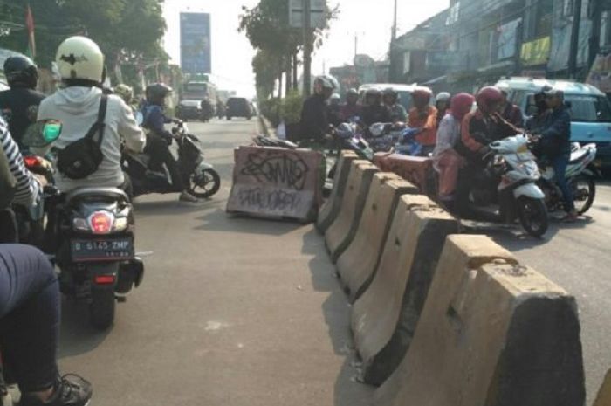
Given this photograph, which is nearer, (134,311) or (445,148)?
(134,311)

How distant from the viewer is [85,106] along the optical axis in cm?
450

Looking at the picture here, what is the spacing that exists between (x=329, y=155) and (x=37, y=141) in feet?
27.8

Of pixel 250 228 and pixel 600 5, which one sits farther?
pixel 600 5

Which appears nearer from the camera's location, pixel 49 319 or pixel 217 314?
pixel 49 319

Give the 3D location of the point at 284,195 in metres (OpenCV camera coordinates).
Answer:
(-0.26, -0.10, 8.42)

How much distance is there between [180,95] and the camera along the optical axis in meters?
62.4

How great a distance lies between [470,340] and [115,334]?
8.88 feet

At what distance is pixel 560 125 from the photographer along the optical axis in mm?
8539

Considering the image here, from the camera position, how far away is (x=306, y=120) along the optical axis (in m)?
10.0

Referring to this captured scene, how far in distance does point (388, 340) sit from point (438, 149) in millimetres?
4718

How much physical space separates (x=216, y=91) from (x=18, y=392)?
70314 millimetres

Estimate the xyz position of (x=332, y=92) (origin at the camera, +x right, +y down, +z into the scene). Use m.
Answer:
(0.39, -1.61, 10.03)

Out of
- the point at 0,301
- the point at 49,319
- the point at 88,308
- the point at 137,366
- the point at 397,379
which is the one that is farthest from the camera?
the point at 88,308

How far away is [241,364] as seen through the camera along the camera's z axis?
383 centimetres

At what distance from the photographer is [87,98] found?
14.8 feet

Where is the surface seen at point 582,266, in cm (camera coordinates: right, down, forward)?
(255, 59, 629)

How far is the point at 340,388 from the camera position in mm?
3529

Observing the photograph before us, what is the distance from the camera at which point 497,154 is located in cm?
760

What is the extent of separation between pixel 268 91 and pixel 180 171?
4955cm

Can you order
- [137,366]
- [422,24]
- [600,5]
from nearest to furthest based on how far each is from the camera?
[137,366]
[600,5]
[422,24]

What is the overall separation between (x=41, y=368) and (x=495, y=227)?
6.45m

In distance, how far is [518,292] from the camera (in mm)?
2098
